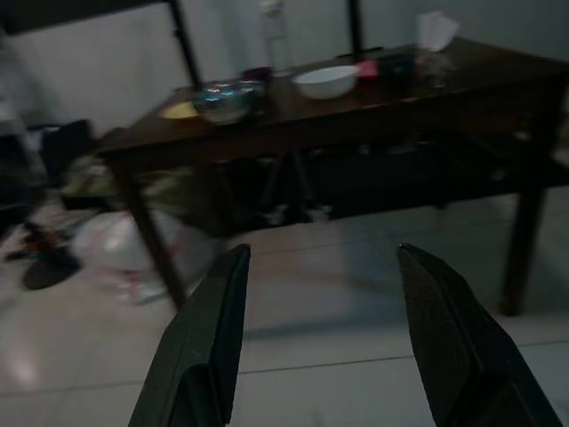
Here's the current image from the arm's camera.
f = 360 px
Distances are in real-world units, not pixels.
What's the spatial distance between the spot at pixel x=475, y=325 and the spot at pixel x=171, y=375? 61 mm
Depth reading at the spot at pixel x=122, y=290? 1394 mm
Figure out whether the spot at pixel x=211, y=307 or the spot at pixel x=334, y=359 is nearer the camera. the spot at pixel x=211, y=307
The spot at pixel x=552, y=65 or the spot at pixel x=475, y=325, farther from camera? the spot at pixel x=552, y=65
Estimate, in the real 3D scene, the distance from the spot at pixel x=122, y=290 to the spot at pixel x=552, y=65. 1464 mm
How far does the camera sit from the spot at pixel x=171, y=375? 64 mm
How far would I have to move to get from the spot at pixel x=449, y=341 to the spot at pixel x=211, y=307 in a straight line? 51 mm
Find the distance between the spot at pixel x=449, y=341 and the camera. 76 mm
